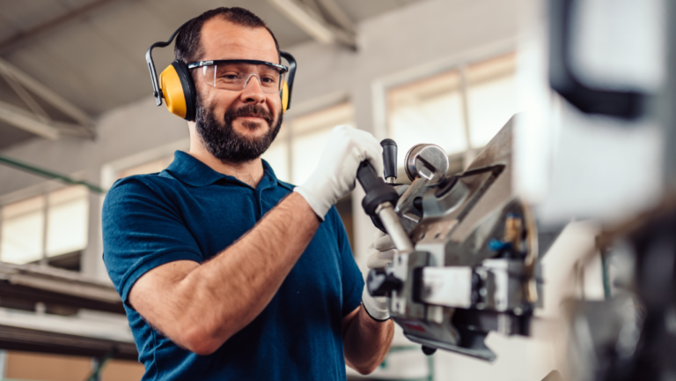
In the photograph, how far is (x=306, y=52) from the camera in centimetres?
554

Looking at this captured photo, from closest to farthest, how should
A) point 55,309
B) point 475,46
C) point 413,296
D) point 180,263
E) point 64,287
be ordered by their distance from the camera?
point 413,296 < point 180,263 < point 64,287 < point 475,46 < point 55,309

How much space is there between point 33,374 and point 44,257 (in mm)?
1498

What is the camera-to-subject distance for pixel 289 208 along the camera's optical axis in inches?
36.7

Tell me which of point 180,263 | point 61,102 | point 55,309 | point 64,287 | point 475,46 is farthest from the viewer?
point 61,102

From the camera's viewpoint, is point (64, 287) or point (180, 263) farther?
point (64, 287)

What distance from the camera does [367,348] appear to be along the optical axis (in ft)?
4.22

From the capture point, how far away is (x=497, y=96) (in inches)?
173

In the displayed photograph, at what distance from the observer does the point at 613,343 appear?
0.41m

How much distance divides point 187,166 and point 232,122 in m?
0.14

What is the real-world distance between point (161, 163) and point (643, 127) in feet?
21.1

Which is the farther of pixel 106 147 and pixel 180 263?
pixel 106 147

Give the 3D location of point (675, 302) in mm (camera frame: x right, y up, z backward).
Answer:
(227, -75, -372)

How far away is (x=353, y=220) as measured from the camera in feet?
15.9

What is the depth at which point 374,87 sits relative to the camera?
4949 mm

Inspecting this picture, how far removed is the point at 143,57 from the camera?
5.71m

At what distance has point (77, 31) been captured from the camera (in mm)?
5621

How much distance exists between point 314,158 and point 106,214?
14.0 feet

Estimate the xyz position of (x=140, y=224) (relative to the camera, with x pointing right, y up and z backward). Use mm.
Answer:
(-359, -62, -1007)

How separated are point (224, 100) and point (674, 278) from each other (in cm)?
106

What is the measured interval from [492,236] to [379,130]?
13.8 feet

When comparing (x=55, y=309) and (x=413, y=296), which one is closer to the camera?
(x=413, y=296)

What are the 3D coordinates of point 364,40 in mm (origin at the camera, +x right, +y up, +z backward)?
(248, 1387, -5117)
